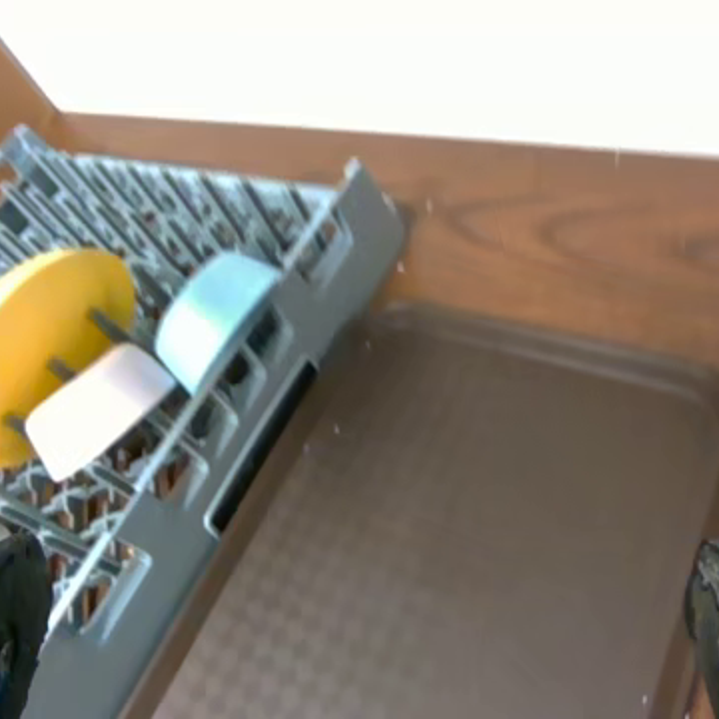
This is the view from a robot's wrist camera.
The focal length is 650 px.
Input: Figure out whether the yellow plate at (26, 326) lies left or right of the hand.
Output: left
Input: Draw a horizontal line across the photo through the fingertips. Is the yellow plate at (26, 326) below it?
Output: no
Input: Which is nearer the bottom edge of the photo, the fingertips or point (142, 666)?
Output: point (142, 666)
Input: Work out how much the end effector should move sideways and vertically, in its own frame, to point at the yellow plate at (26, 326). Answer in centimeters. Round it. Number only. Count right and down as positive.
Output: (-23, 10)
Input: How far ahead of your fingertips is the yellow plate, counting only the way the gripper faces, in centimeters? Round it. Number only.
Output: 34
